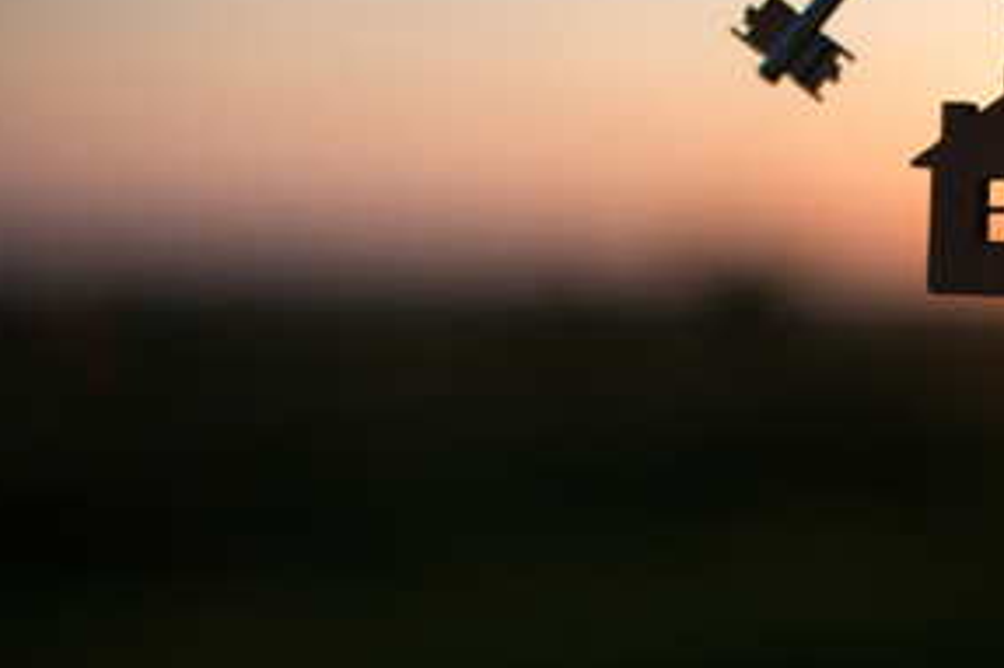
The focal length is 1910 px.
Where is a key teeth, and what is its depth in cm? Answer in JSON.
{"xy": [771, 36], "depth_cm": 38.6}
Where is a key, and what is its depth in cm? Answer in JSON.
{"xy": [806, 29], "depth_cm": 37.4}
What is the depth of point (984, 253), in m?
0.397
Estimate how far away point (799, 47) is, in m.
0.376
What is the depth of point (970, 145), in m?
0.402
